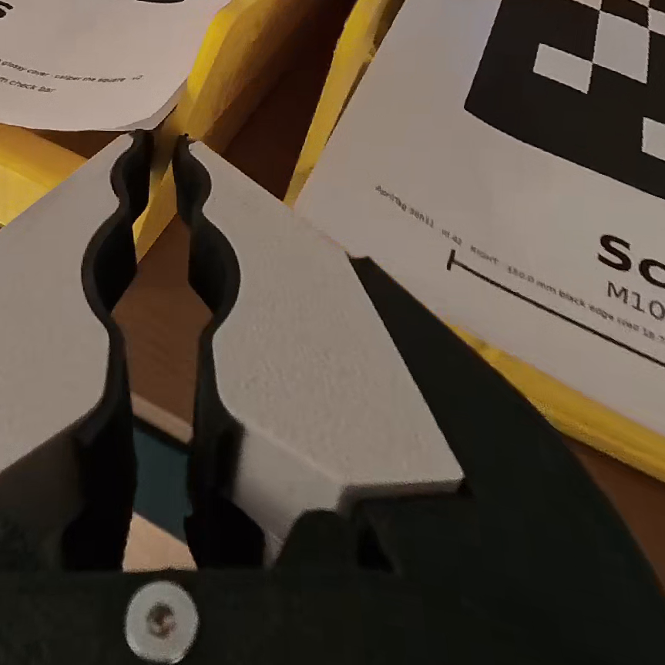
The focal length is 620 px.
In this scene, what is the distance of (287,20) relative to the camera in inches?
7.89

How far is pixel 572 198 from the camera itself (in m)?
0.20

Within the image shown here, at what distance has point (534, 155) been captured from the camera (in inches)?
8.02

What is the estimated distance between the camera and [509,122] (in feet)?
0.68

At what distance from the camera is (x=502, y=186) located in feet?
0.63

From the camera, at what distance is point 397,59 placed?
19.3 centimetres

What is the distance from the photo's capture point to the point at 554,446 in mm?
81

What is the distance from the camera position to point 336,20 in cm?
29.1

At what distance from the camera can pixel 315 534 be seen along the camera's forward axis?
0.07 metres
